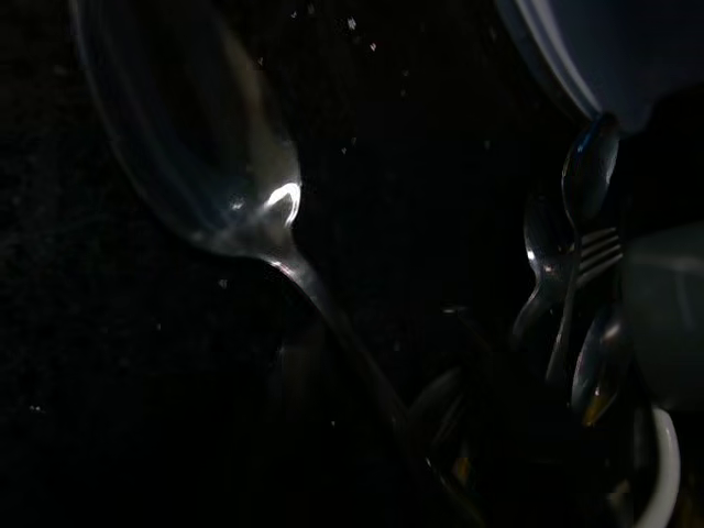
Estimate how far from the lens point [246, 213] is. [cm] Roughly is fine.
About 10 cm
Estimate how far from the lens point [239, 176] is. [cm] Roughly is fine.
About 10 cm
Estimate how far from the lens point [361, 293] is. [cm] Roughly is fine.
About 12 cm
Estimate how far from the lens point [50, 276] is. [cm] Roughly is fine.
About 9 cm
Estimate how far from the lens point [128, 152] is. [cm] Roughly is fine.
About 9 cm
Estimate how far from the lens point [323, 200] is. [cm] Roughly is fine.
About 14 cm
